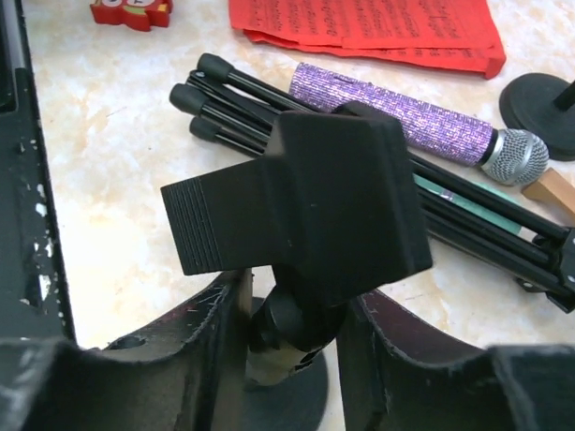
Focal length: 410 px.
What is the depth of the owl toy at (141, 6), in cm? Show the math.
True size ~ 7.5 cm
Edge pixels: (91, 6), (172, 6)
Size in the image = 172 - 91 = 81 px
Distance from the camera = focal length * true size / size in the image = 410 * 7.5 / 81 = 38.0 cm
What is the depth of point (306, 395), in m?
0.260
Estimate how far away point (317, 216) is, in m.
0.093
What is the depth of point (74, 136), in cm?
33.4
